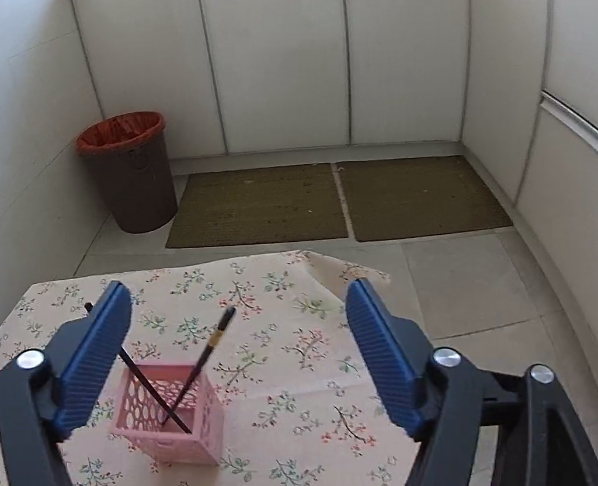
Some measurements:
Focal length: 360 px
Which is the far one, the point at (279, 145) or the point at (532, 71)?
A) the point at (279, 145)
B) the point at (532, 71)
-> A) the point at (279, 145)
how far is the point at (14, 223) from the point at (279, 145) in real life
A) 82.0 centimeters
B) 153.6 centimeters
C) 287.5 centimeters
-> A) 82.0 centimeters
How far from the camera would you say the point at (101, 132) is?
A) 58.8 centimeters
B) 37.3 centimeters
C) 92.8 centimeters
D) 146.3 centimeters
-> C) 92.8 centimeters
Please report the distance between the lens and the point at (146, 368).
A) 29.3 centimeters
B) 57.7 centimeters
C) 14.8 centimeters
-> A) 29.3 centimeters
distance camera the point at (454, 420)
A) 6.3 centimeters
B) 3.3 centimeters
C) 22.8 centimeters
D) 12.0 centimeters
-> A) 6.3 centimeters
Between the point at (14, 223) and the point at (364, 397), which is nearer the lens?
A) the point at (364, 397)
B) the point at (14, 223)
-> A) the point at (364, 397)
